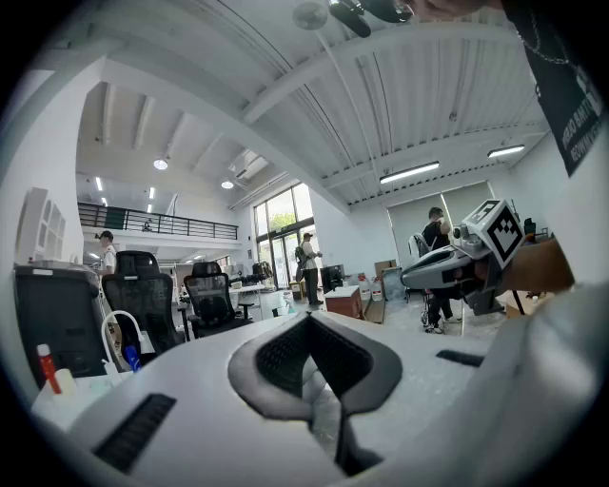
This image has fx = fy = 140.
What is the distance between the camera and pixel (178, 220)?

494 centimetres

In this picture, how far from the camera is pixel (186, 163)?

483 centimetres

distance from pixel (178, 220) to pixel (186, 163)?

258 centimetres

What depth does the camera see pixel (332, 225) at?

481 centimetres

